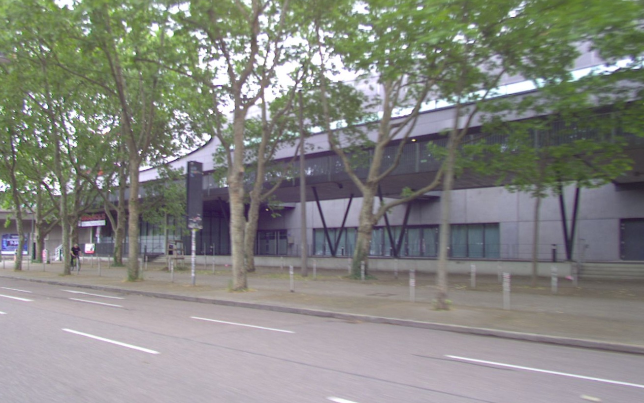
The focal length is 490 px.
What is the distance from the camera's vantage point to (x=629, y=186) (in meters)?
32.4

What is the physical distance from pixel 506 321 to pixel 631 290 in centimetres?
887

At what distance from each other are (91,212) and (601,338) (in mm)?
45776

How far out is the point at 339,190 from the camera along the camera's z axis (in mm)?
36096

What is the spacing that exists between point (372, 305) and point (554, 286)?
8303 mm

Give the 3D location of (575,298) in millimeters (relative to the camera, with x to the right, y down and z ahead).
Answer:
(7170, 2711, 14501)

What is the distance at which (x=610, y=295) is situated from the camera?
50.4 ft

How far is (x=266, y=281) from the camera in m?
21.5

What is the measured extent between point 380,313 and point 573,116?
12333mm

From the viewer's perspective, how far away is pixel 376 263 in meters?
28.7

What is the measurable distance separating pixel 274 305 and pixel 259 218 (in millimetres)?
38914

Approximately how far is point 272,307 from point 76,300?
19.8ft

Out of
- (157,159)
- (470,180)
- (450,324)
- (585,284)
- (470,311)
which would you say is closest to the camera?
(450,324)

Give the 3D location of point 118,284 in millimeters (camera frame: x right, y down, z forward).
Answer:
(-8732, 3423, 20222)

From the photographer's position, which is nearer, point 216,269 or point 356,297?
point 356,297

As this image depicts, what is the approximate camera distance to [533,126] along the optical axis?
16.2 meters

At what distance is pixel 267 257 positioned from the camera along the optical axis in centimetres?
3425

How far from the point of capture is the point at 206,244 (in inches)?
1968

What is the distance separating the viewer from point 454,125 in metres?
12.4

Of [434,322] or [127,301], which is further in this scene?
[127,301]

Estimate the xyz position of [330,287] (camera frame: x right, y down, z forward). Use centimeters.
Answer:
(30, 315, 1840)

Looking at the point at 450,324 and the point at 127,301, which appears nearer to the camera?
the point at 450,324

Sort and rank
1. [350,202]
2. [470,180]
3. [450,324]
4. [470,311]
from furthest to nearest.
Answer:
[350,202] → [470,180] → [470,311] → [450,324]
